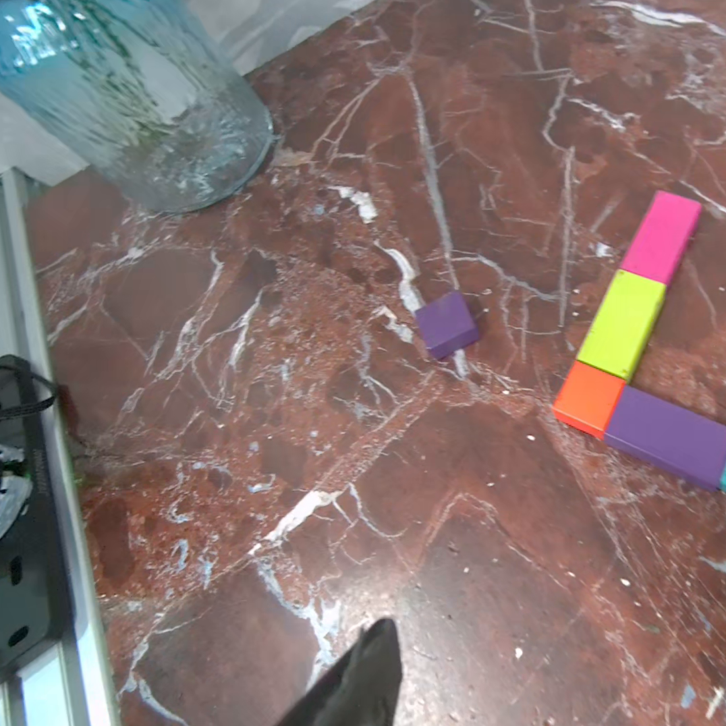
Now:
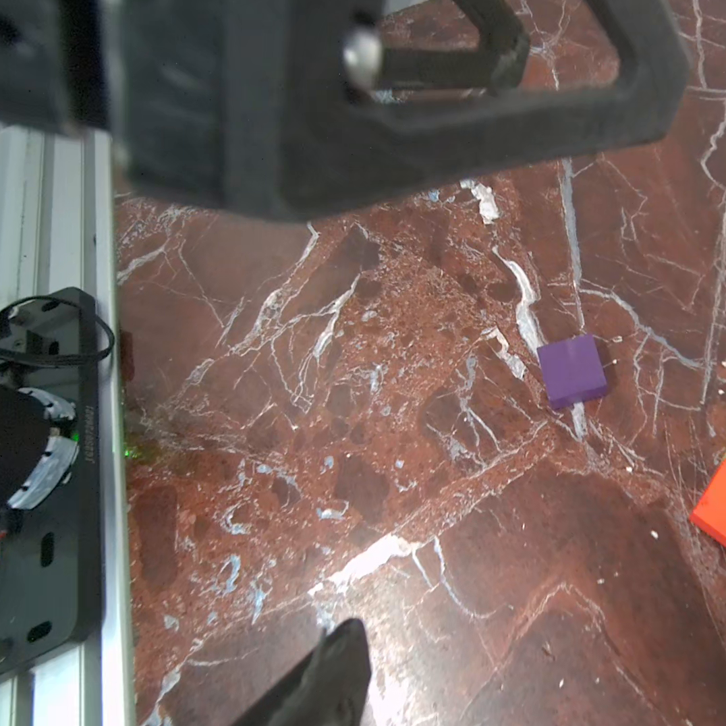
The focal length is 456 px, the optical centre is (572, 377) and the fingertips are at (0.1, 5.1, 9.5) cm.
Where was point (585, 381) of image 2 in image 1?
[456, 329]
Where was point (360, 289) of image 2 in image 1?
[264, 301]
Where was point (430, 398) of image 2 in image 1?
[334, 375]
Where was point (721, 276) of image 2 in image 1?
[568, 221]
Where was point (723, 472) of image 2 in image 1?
[574, 373]
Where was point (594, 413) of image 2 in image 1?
[473, 355]
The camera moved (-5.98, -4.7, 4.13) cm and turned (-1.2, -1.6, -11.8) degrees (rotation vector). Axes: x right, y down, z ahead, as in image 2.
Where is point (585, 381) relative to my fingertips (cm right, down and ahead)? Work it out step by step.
In image 1: (456, 329)
Lens distortion: small
Corrected for the turn = (456, 329) rotated by (1.2, 1.6, 11.8) degrees = (482, 298)
Shift in x = 482 - 585 = -103 px
Pixels from centre = 482 - 572 = -90 px
Depth = (focal length · move right - pixels from centre · move ahead) / shift = (456 · (-5.98) - (-90) · 4.13) / (-103) = (-2726.88 - (-371.7)) / (-103) = -2355.18 / (-103) = 22.9 cm
Right of the camera = (x - centre x) · depth / focal length = (585 - 572) · 22.9 / 456 = 0.7 cm
Down from the camera = (y - centre y) · depth / focal length = (381 - 377) · 22.9 / 456 = 0.2 cm
Offset = (right, down, depth) - fingertips = (0.7, 0.2, 22.9) - (0.1, 5.1, 9.5) = (0.6, -4.9, 13.4) cm
Between the fingers? no
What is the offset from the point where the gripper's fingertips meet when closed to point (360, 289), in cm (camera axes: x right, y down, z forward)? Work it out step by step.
In image 1: (264, 301)
Lens distortion: small
Corrected for the turn = (264, 301) rotated by (1.2, 1.6, 11.8) degrees = (303, 233)
Shift in x = 303 - 360 = -57 px
Pixels from centre = 303 - 572 = -269 px
Depth = (focal length · move right - pixels from centre · move ahead) / shift = (456 · (-5.98) - (-269) · 4.13) / (-57) = (-2726.88 - (-1110.97)) / (-57) = -1615.91 / (-57) = 28.3 cm
Right of the camera ≈ -13.2 cm
Down from the camera ≈ -5.1 cm
Offset = (right, down, depth) - fingertips = (-13.2, -5.1, 28.3) - (0.1, 5.1, 9.5) = (-13.3, -10.2, 18.8) cm
Between the fingers? no
